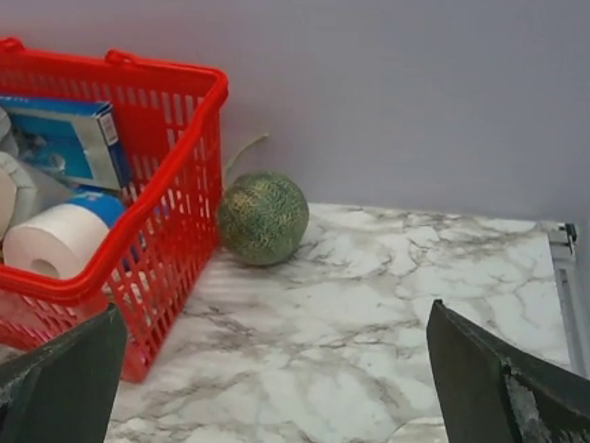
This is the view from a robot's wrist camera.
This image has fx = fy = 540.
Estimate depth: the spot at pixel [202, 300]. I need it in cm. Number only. 68.5
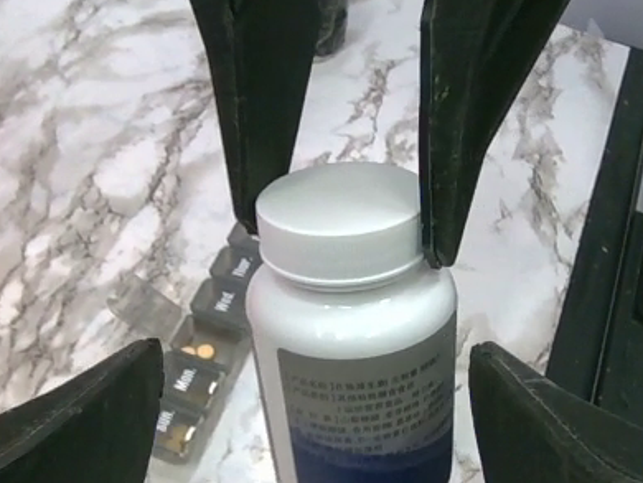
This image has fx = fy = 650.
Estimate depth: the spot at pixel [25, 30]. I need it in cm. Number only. 60.0
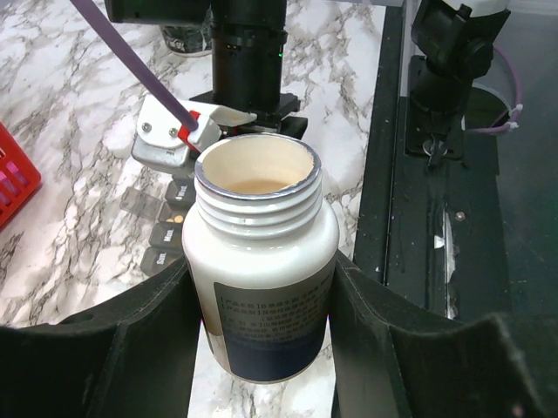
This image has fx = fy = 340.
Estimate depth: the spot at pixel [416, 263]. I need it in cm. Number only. 36.3
